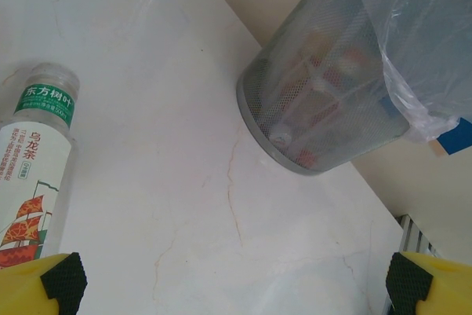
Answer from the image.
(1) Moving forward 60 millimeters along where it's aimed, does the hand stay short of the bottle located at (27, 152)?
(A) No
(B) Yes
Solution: B
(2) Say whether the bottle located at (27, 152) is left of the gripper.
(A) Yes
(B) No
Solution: A
